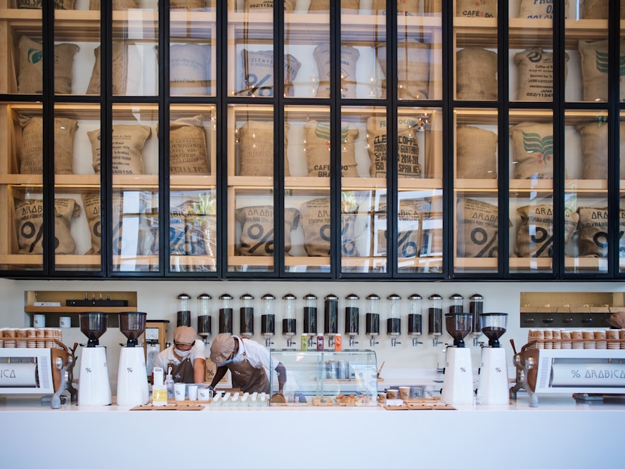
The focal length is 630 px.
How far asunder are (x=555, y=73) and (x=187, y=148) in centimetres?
260

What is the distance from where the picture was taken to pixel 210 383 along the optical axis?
4286 mm

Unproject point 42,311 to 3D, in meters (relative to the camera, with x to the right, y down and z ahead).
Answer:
(-1.95, 0.55, 4.53)

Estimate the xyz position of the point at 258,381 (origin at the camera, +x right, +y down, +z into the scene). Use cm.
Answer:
(-33, 90, 388)

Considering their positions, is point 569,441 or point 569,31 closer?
point 569,441

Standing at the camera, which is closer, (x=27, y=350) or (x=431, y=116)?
(x=27, y=350)

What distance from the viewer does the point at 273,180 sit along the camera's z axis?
4.27 meters

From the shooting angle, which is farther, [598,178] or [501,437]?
[598,178]

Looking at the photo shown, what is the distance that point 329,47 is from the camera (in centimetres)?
434

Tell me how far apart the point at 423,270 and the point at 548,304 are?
3.95ft

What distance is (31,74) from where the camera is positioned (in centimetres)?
422

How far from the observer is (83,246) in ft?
13.8

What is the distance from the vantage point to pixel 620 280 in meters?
4.50

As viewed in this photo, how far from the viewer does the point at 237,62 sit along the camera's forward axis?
14.1 feet

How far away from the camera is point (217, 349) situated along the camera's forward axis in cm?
368

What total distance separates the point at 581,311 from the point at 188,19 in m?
3.53

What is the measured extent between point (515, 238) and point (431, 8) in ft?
5.56

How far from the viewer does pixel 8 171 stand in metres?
4.19

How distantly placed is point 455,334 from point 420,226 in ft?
4.46

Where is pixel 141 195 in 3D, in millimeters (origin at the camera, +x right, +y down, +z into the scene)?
(-1150, -260, 4233)

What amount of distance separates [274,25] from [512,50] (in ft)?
5.53
